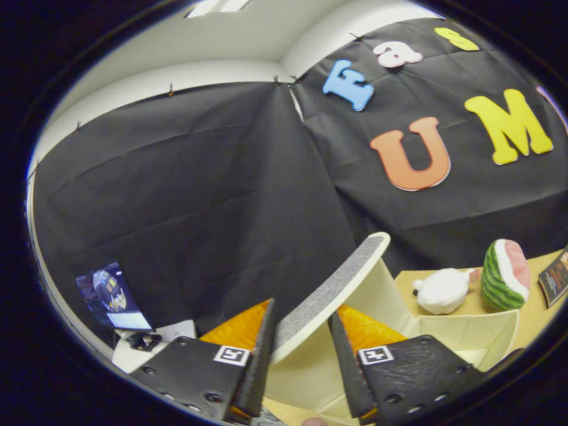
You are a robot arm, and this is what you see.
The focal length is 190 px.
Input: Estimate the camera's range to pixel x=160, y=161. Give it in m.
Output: 0.701 m
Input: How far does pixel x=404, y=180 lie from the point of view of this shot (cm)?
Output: 68.6 cm
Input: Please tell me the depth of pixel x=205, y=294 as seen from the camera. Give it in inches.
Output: 29.6 in
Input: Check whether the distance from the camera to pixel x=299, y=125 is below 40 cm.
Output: Nope
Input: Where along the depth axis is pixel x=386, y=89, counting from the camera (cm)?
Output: 60.3 cm
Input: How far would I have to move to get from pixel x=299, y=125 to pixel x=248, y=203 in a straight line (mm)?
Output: 591 mm
